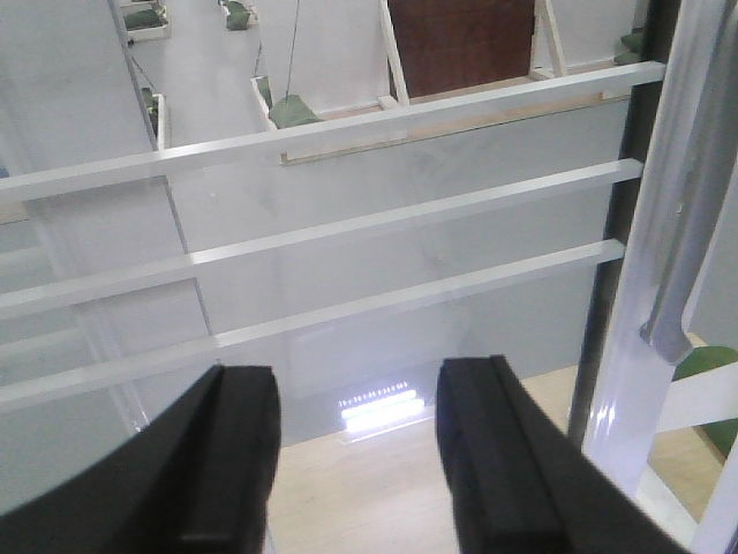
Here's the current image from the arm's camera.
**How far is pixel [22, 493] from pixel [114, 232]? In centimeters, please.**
Roughly 22.9 centimeters

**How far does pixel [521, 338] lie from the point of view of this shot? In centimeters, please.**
Roughly 44.9 centimeters

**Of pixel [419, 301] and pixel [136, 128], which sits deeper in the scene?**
Pixel [419, 301]

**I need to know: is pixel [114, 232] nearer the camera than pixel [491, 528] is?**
No

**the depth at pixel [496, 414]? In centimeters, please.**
Roughly 9.6 centimeters

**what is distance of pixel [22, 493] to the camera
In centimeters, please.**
Roughly 40.9 centimeters

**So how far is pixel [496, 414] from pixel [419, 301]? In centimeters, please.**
Roughly 30.3 centimeters

